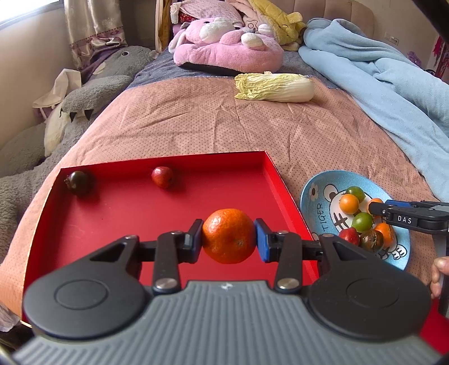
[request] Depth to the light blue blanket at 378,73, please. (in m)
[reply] 0.570 meters
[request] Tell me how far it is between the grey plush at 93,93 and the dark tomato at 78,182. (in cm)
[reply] 64.7 centimeters
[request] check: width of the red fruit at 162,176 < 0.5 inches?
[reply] No
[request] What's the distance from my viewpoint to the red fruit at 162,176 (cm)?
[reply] 27.5 centimeters
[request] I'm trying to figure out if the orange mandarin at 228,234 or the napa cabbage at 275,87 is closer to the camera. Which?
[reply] The orange mandarin
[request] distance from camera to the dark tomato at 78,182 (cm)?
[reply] 24.2 centimeters
